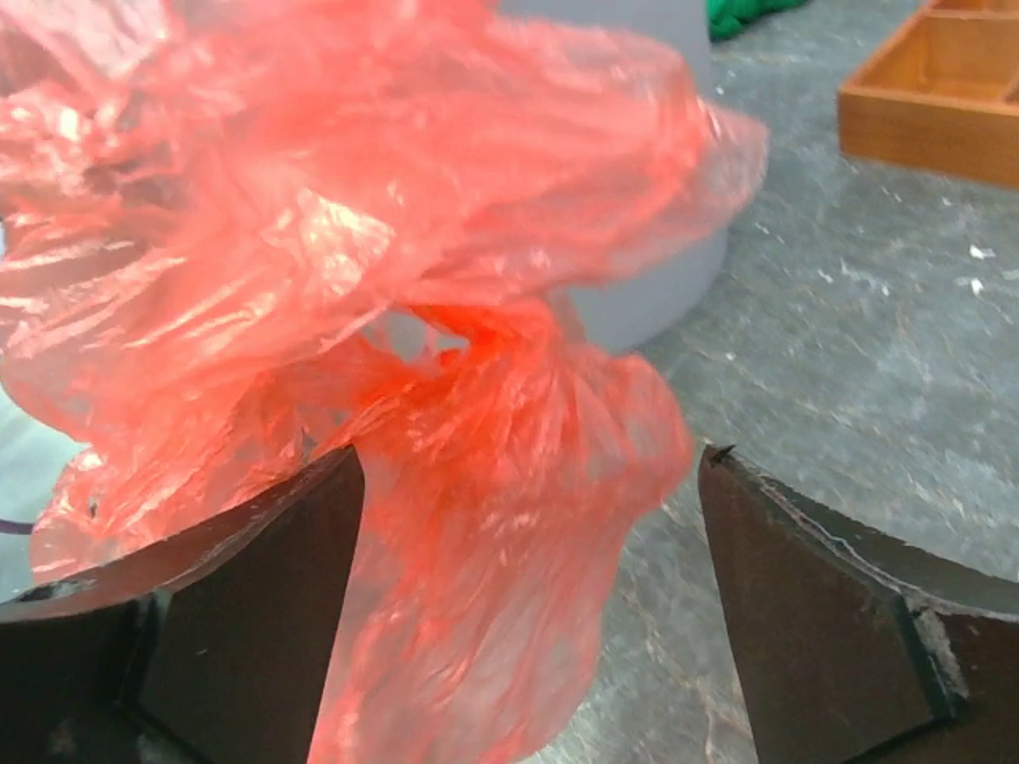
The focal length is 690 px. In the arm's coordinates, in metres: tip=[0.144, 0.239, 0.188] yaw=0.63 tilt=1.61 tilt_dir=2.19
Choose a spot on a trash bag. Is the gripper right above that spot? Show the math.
Trash bag: at (161, 167)
Going straight down, the gripper lands at: (692, 704)
Offset right in the picture ≈ -0.035 m
Offset up in the picture ≈ 0.015 m
Picture right, in the arm's axes = (cos(yaw), sin(yaw)) = (cos(0.63), sin(0.63)) = (0.808, 0.589)
Picture up, in the arm's axes = (-sin(yaw), cos(yaw)) = (-0.589, 0.808)
Move = offset right × picture right + offset up × picture up = -0.035 × (0.808, 0.589) + 0.015 × (-0.589, 0.808) = (-0.037, -0.008) m
Target = tip + move = (0.144, 0.239) + (-0.037, -0.008) = (0.107, 0.231) m
Distance to move = √((-0.037)² + (-0.008)²) = 0.038 m
Lined up (within 0.02 m)? 0.038 ≥ 0.02, so no
